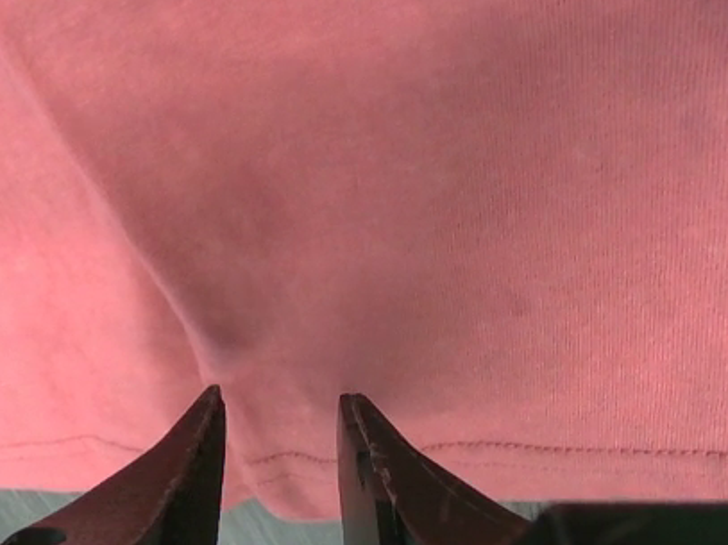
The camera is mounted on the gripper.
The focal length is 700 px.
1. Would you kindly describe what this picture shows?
A pinkish-red piece of cloth with a fold and a line of stitching lies on a grey-green surface, with the dark jaws of a gripper at the bottom of the view.
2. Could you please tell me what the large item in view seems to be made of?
It seems to be made of a soft, finely ribbed knit fabric.
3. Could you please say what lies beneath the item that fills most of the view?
A grey-green surface is under it.
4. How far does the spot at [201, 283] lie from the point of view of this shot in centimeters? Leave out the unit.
14.6
